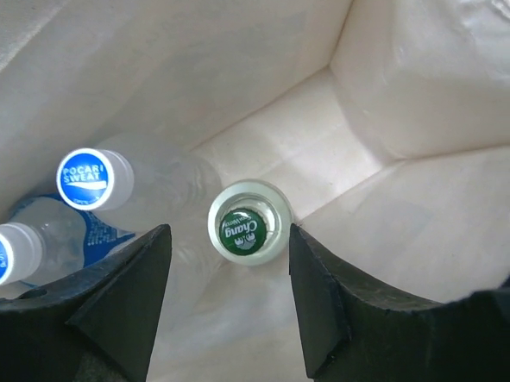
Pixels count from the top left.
The approach-axis offset between the TCP and the green cap @ [242, 231] is 2 cm.
The range from the camera to the bottle cap @ [3, 254] is 16 cm.
To line up with the bottle cap @ [3, 254], the gripper must shift left.
